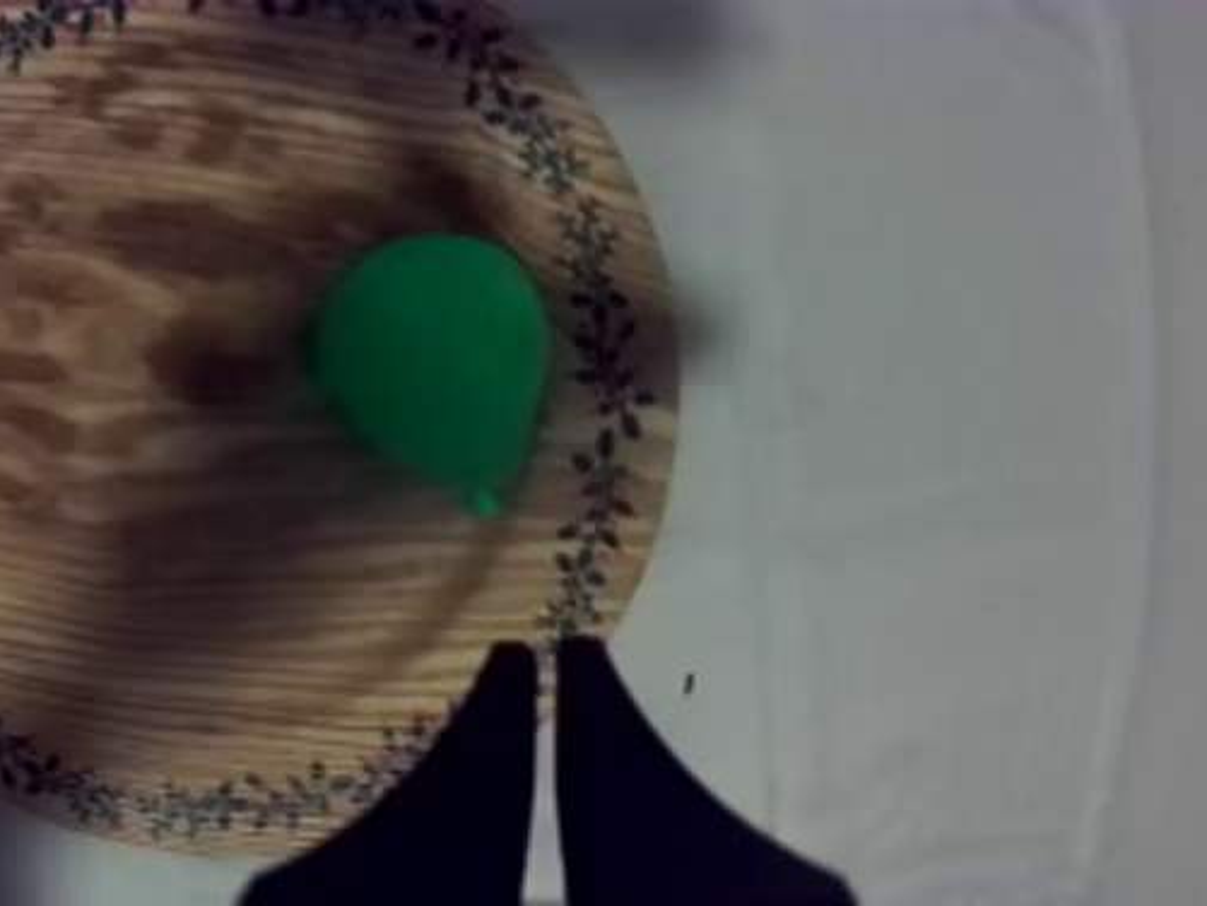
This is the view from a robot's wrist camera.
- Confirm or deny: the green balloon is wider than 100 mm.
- No.
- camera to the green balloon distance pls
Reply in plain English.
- Maybe 237 mm.
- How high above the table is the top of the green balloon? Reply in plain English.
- It reaches 52 mm.
